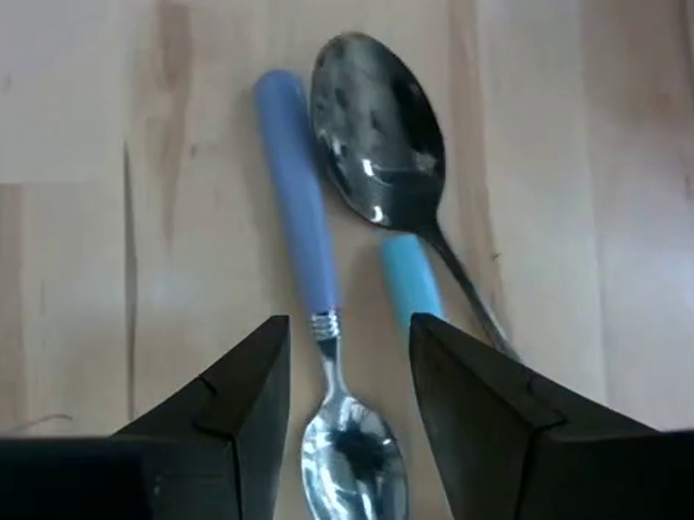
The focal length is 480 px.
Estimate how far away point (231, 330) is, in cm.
16.2
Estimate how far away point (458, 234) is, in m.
0.18
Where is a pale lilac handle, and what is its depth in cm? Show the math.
Location: (282, 121)
Edges: (274, 70), (318, 312)
Span in the image = sqrt((318 - 274)^2 + (312 - 70)^2) = 246 px
Physical span ≈ 8.5 cm
Distance = focal length * physical span / span in the image = 480 * 8.5 / 246 = 16.6 cm
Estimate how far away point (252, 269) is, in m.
0.17
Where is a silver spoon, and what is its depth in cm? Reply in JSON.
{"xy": [351, 455], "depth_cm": 15.6}
